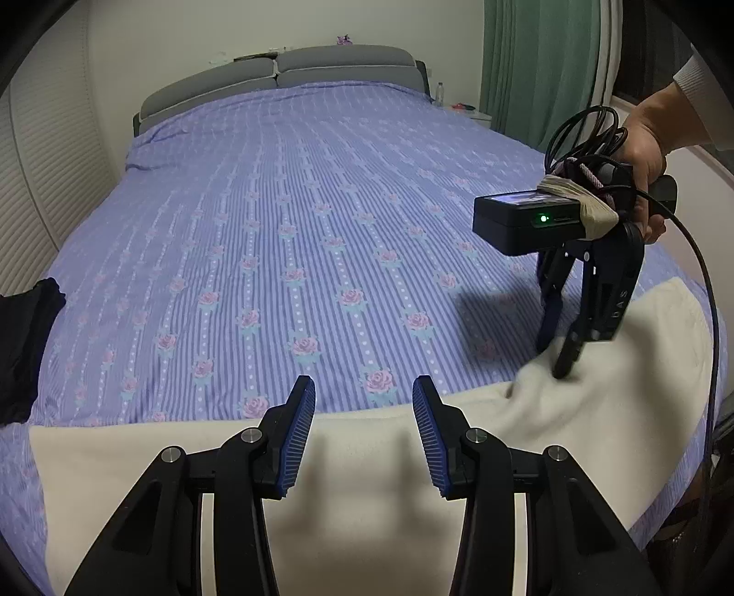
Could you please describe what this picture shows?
The picture shows a bed with a floral striped cover, on which a cream-coloured cloth lies before a black two-fingered gripper while a person's hand holds a second gripper against the cloth.
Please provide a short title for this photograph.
Grippers Handling Fabric in a Bedroom
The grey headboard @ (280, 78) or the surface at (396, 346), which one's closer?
The surface at (396, 346).
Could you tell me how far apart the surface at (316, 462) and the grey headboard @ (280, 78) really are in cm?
179.1 cm.
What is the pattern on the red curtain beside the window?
The curtain is green rather than red, and it appears to be plain.
